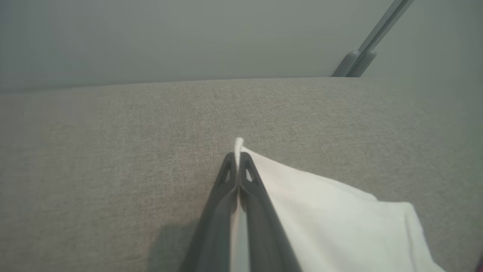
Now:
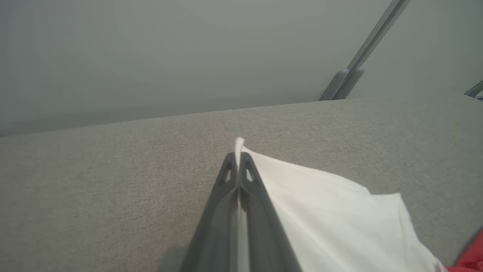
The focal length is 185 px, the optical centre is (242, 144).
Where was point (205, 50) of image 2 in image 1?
[204, 19]
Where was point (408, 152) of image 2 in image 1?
[423, 136]
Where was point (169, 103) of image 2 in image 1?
[165, 78]
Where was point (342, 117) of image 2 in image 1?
[351, 92]
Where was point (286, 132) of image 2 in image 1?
[285, 103]
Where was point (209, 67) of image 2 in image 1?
[208, 38]
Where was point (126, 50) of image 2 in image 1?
[116, 14]
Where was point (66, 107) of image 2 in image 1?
[54, 76]
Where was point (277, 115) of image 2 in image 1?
[276, 84]
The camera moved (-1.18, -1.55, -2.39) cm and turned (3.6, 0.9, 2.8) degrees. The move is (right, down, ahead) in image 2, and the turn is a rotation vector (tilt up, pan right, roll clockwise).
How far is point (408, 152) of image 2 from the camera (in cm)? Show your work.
Same point in image 1: (423, 136)
Lens distortion: too large to triangulate
Depth ≈ 20.6 cm
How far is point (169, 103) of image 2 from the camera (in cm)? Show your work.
Same point in image 1: (165, 78)
Lens distortion: small
With the camera's turn undone = (165, 78) rotated by (-3.6, -0.9, -2.8) degrees = (160, 94)
Shift in x = 160 - 169 = -9 px, too small to triangulate
Depth ≈ 44.3 cm
